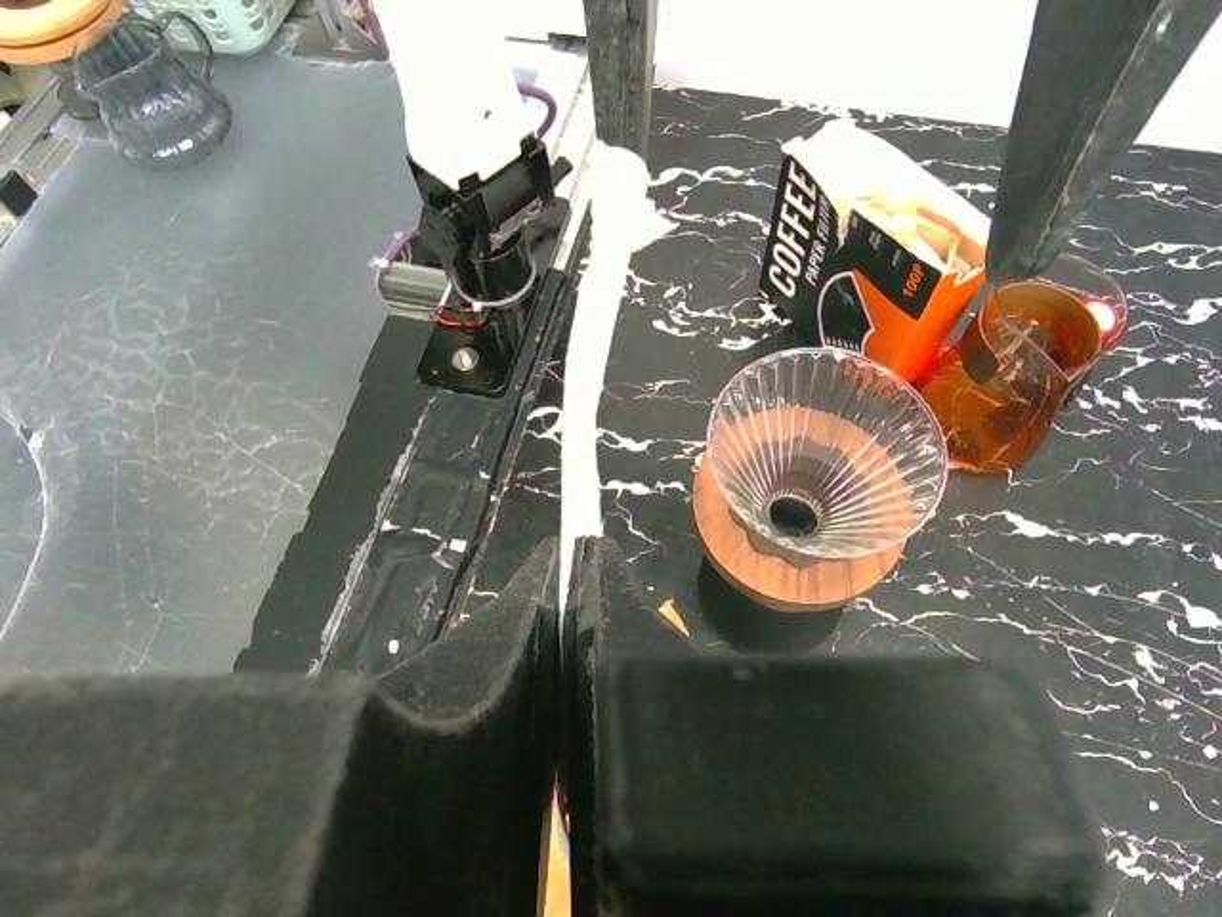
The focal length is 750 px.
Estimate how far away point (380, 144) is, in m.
0.69
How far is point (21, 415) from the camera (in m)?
0.57
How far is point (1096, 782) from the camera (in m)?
0.03
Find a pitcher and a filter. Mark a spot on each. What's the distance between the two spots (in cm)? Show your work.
Pitcher: at (167, 115), depth ≈ 66.2 cm
Filter: at (825, 457), depth ≈ 35.8 cm
Offset across the image ≈ 58.6 cm
Depth offset = 66.2 − 35.8 = 30.4 cm
Straight-line distance = √(offset across the image² + depth offset²) = √(58.6² + 30.4²) = 66.0 cm
